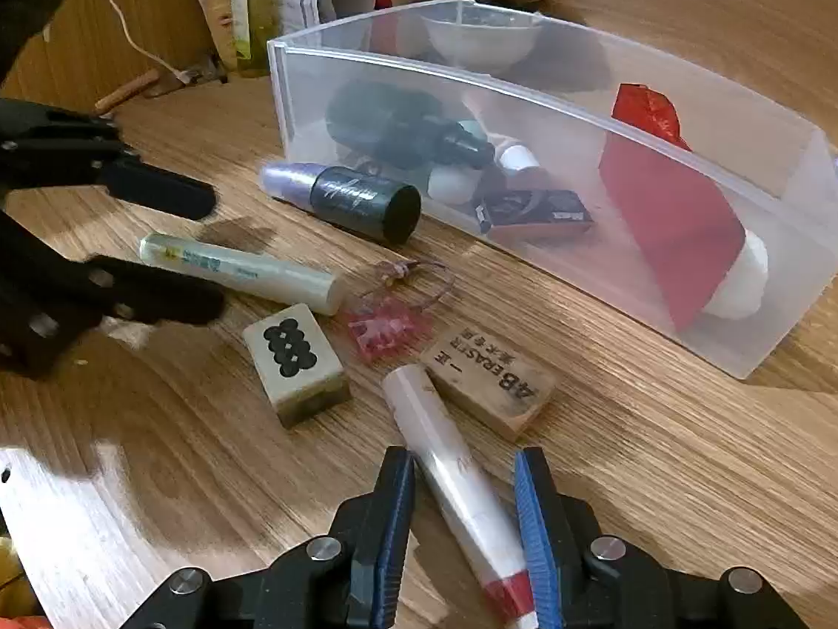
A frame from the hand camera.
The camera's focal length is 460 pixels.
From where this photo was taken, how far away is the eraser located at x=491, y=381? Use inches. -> around 5.6 in
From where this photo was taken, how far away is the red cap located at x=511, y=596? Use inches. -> around 3.9 in
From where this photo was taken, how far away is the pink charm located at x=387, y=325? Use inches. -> around 6.3 in
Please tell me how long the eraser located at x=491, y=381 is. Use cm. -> around 4.2 cm
